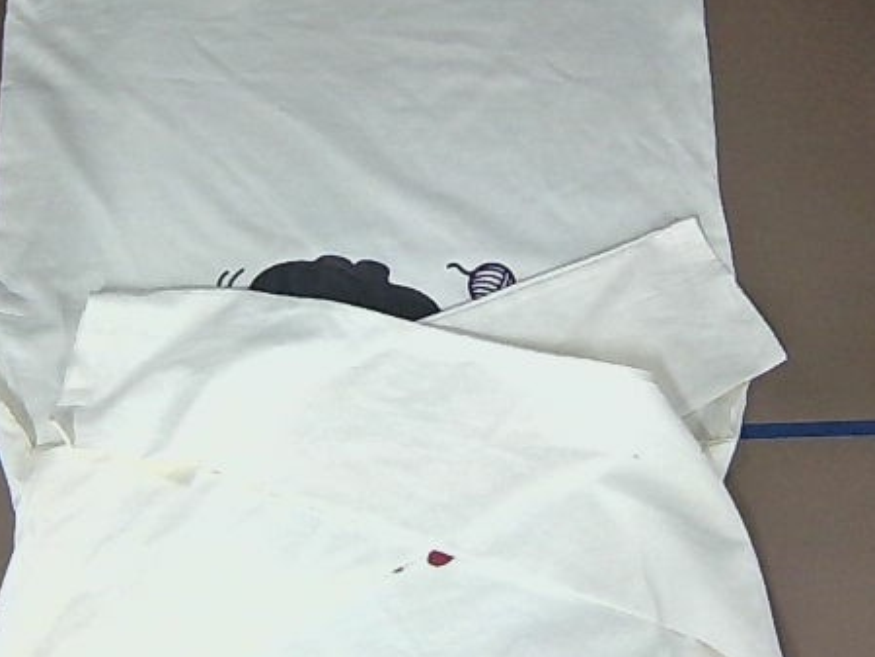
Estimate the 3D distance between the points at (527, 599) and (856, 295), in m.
0.30
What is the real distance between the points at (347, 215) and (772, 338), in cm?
28.8
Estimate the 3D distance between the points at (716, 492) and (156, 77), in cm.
47.1
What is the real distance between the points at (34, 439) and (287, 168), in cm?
24.2
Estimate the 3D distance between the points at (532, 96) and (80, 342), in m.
0.35
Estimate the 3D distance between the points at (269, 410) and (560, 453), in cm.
18.1
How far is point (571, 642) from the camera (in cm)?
78.5
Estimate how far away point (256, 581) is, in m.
0.79
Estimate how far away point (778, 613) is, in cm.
78.3
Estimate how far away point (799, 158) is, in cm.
93.3
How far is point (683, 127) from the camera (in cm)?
93.8
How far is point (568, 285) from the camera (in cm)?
87.7
